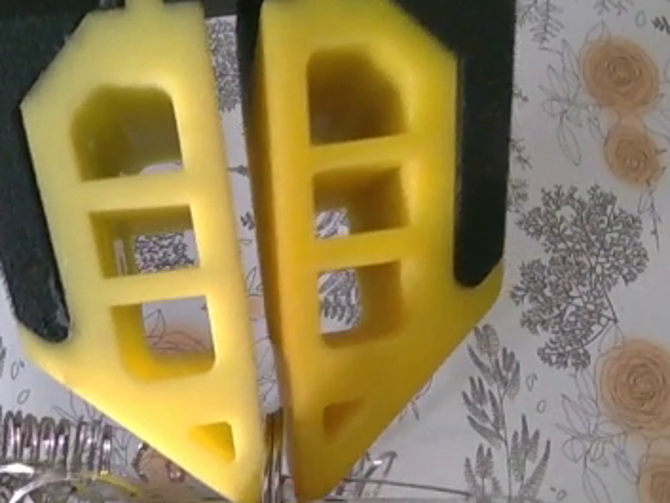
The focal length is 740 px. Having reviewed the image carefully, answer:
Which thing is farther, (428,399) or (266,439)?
(428,399)

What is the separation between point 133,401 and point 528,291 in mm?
260

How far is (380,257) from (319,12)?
0.089ft

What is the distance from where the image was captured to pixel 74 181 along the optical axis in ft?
0.24

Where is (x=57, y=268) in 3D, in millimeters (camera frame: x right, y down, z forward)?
(-30, 2, 77)

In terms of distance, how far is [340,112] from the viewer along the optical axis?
0.09m

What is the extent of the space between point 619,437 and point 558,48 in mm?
179

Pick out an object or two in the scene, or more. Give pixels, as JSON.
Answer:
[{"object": "keyring", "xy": [272, 498]}]

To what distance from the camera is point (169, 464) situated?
264 mm

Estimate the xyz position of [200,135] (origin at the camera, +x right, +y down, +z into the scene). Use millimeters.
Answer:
(-14, -12, 76)

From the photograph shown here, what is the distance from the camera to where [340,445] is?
0.09 metres

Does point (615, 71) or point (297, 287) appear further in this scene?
point (615, 71)

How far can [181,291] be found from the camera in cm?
8.0

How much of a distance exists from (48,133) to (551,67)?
1.057 feet

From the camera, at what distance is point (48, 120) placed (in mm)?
72

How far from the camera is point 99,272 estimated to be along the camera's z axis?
3.07 inches

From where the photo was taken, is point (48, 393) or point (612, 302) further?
point (612, 302)

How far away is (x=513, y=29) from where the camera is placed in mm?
80
